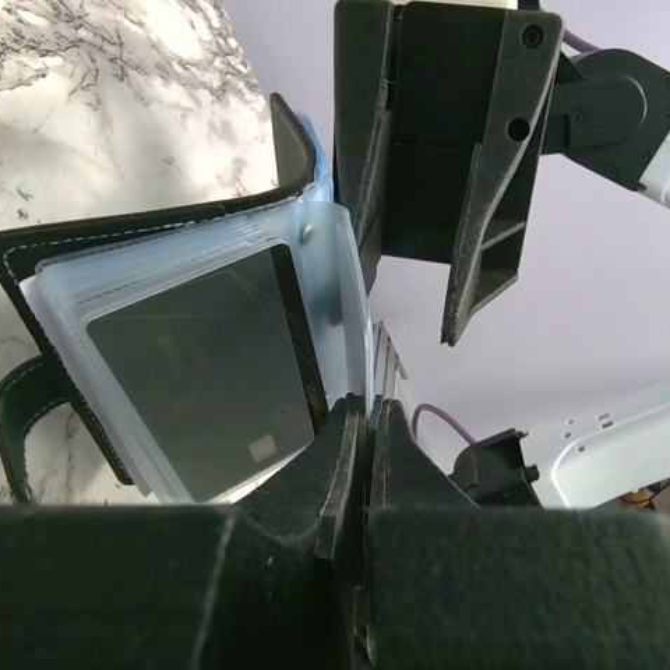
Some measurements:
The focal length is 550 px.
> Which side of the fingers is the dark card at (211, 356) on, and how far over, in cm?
left by 4.7
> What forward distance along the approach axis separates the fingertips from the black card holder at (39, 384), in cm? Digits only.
2.7
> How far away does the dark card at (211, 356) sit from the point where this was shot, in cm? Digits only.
15.7
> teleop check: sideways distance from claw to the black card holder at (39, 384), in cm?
left by 11.6
